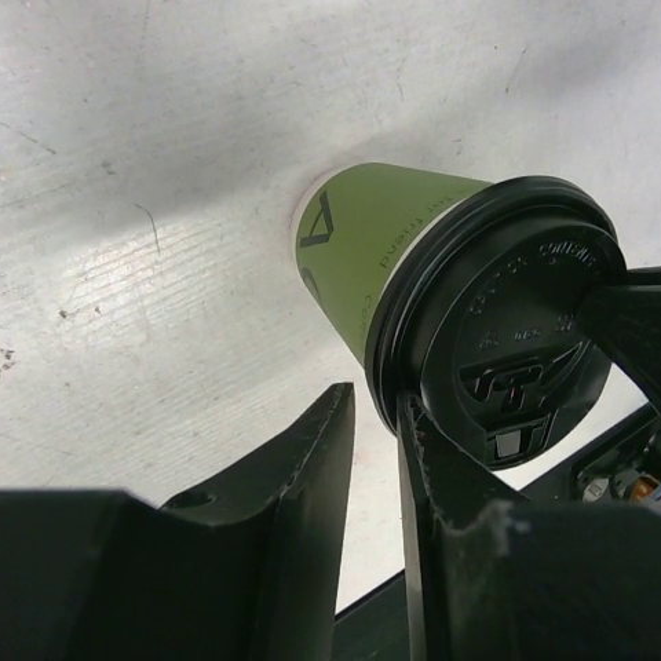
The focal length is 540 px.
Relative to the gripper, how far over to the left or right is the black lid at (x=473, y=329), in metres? 0.026 metres to the right
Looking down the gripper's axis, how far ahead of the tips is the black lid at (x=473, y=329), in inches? 0.4 inches
